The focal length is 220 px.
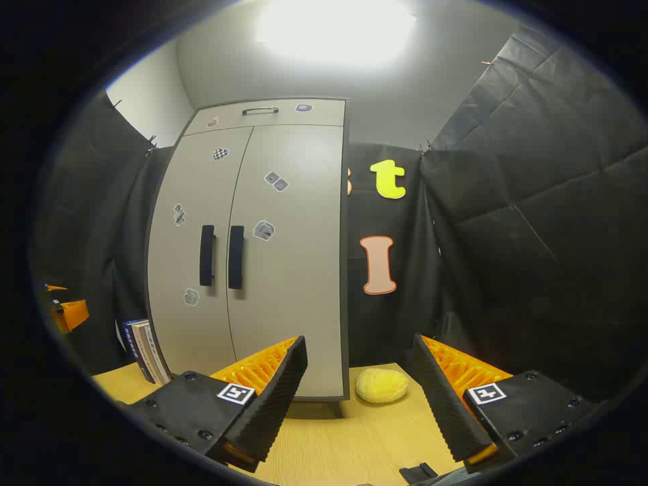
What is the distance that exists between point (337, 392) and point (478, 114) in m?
1.139

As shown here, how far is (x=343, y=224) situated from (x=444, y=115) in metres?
1.417

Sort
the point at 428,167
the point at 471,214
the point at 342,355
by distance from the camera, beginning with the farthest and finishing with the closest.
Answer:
the point at 428,167 → the point at 471,214 → the point at 342,355

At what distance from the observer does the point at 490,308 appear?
0.557 m

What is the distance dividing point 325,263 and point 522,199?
58.6 cm

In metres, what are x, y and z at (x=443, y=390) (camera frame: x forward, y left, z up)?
(0.068, -0.052, -0.080)

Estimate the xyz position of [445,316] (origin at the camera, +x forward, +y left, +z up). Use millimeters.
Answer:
(839, -557, -394)

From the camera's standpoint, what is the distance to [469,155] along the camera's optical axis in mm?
630

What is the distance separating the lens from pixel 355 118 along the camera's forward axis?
1.204 meters

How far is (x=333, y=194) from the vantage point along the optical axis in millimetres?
491

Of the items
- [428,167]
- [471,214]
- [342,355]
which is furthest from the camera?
[428,167]

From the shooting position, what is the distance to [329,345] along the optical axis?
437mm

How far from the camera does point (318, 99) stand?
550 millimetres

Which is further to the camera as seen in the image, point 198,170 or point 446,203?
point 446,203

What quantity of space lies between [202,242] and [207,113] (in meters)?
0.534

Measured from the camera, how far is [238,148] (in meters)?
0.508

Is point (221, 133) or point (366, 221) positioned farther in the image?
point (366, 221)

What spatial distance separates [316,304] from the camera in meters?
0.450

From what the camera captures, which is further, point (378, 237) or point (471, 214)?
point (378, 237)

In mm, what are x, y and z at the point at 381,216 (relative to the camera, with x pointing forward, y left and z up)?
(1163, -318, 170)

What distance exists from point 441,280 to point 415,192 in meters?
0.590

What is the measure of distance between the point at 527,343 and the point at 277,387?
2.350ft

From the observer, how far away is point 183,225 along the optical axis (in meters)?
0.471
